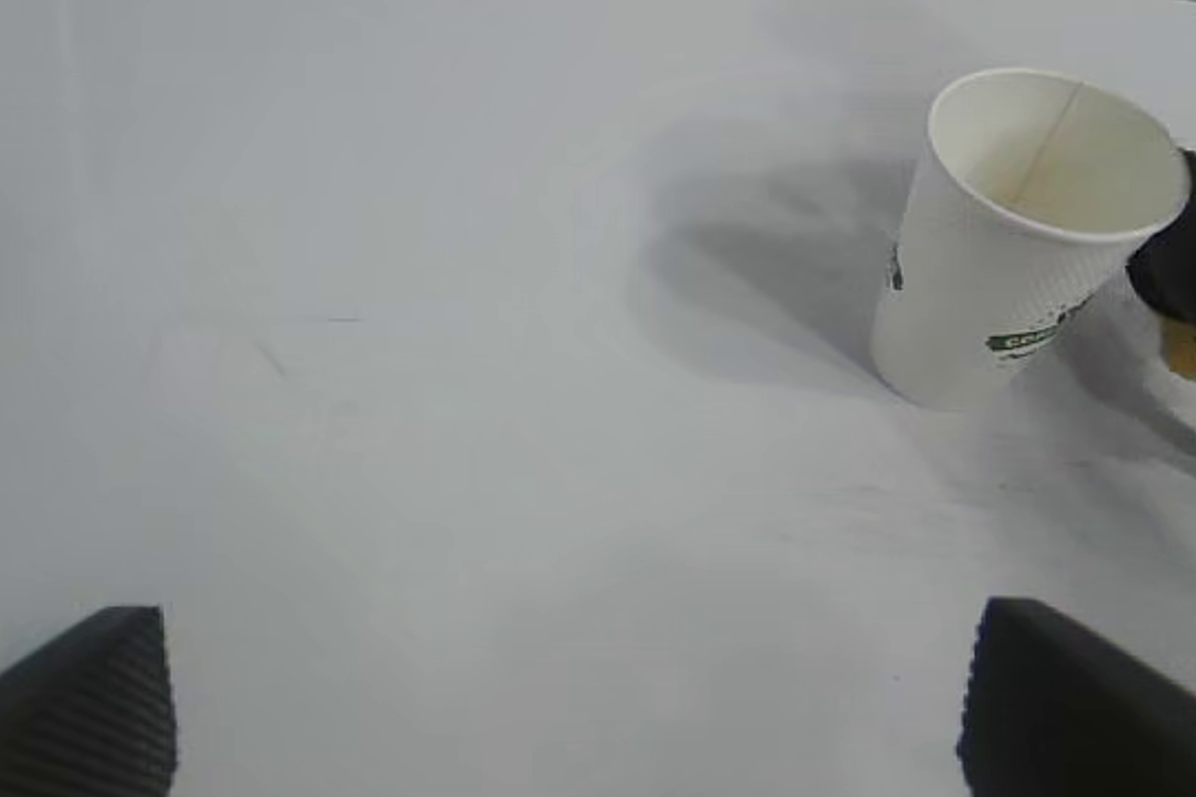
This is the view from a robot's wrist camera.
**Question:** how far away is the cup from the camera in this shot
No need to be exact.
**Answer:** 451 mm.

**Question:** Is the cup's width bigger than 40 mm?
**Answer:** Yes.

